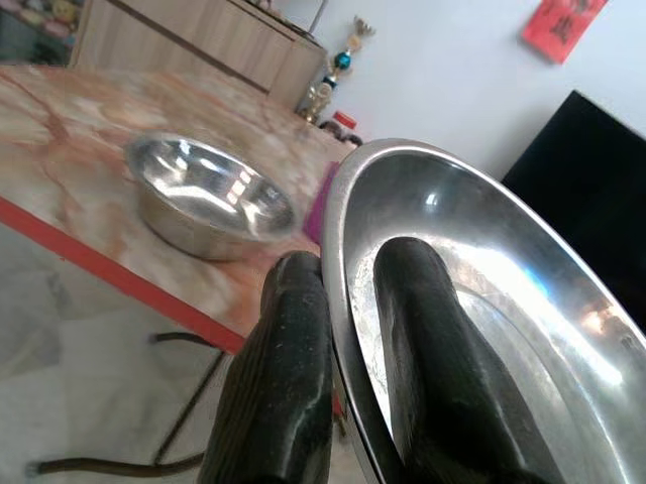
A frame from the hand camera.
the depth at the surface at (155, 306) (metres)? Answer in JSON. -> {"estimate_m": 0.272}
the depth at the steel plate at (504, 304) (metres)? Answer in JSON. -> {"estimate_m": 0.192}
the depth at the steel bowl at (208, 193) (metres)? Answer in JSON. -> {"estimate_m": 0.378}
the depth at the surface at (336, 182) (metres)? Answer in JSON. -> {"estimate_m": 0.116}
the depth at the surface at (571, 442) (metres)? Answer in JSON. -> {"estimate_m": 0.159}
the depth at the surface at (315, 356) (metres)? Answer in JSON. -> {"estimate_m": 0.063}
